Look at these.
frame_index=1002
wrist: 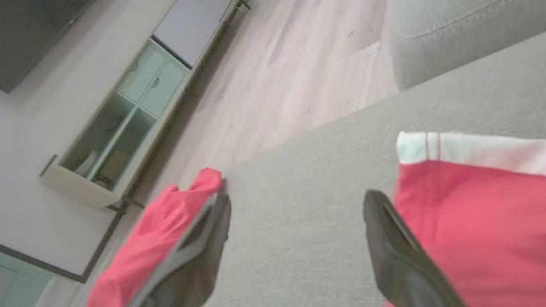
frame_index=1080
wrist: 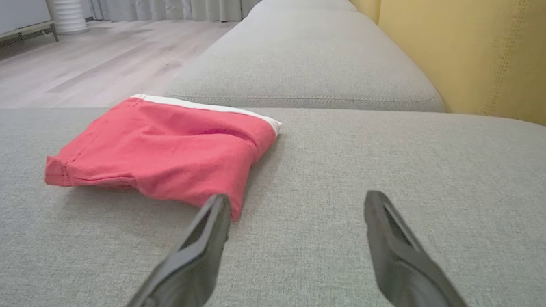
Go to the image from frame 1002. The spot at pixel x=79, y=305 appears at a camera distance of 1.85 m.
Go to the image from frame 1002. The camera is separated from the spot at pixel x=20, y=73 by 1.99 m.
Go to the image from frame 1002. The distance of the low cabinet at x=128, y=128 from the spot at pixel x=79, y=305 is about 1.04 m.
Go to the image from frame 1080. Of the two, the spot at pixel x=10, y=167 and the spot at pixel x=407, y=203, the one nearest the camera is the spot at pixel x=407, y=203.
